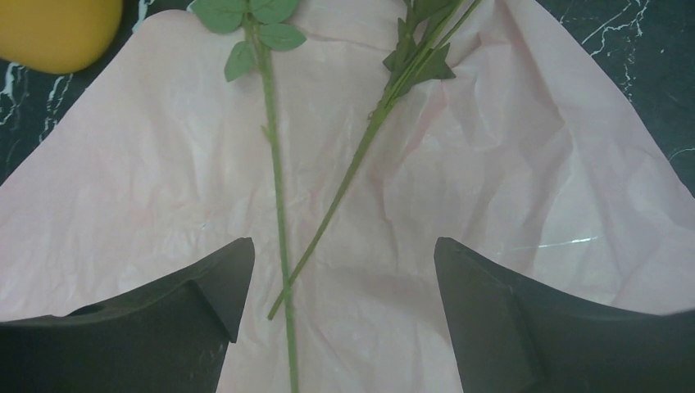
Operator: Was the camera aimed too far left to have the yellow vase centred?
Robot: no
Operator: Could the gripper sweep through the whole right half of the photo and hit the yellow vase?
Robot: no
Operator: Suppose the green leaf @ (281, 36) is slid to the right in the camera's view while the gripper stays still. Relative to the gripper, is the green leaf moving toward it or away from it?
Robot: toward it
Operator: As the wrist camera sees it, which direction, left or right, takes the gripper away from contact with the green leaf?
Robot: right
